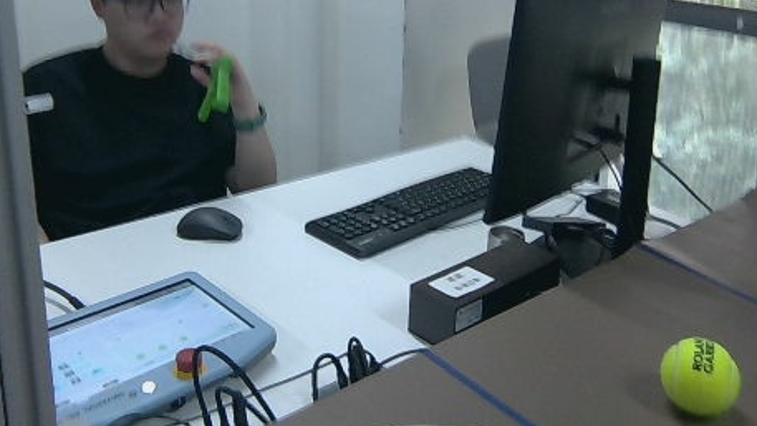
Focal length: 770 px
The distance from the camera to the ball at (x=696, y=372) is 69 cm.
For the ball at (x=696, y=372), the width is 7 cm.
